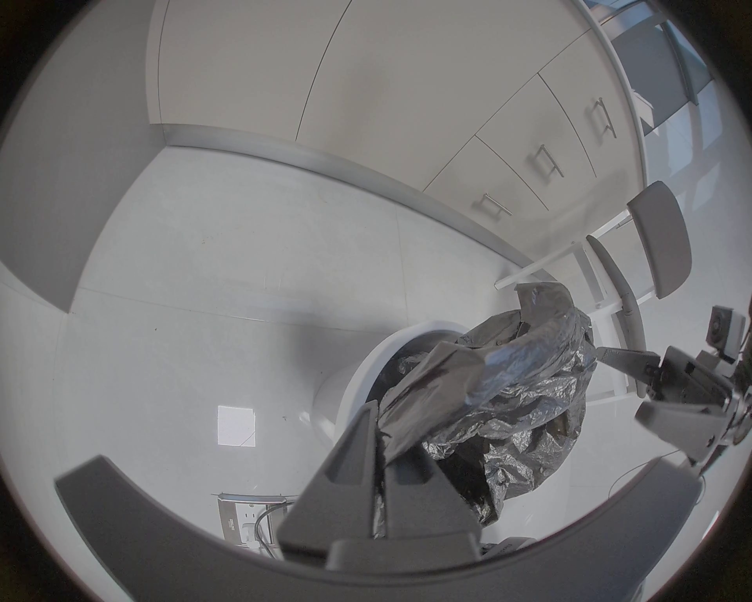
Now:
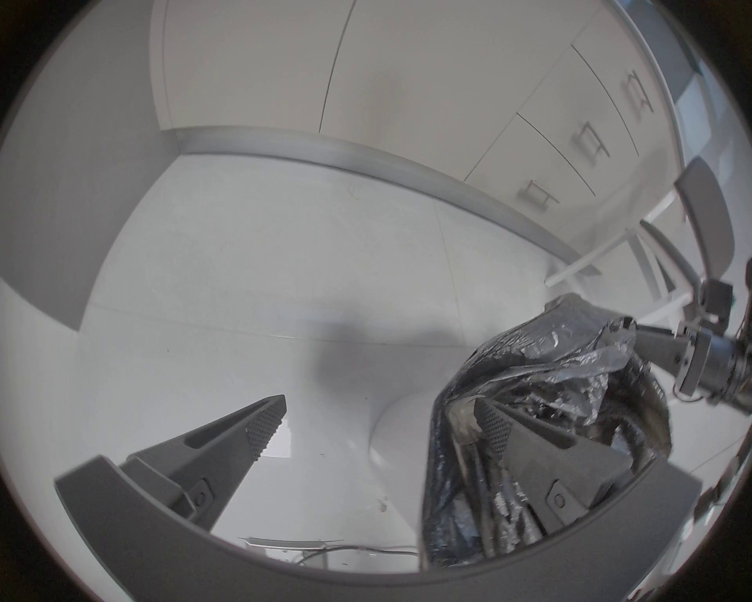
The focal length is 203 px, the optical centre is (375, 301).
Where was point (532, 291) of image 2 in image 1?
[480, 291]
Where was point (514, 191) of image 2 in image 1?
[469, 202]
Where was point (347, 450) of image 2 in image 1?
[307, 416]
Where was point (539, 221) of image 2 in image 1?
[493, 230]
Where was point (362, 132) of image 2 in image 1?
[334, 143]
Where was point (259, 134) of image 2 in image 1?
[241, 135]
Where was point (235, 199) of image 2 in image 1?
[216, 196]
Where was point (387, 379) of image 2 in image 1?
[342, 359]
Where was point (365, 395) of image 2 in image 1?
[322, 370]
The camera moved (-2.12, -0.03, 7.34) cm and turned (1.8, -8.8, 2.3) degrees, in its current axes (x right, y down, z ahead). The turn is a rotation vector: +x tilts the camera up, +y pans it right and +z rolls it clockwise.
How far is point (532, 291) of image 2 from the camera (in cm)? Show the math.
Same point in image 1: (480, 291)
Lens distortion: too large to triangulate
Depth ≈ 57.6 cm
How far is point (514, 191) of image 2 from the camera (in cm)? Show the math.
Same point in image 1: (469, 202)
Lens distortion: too large to triangulate
Depth ≈ 47.2 cm
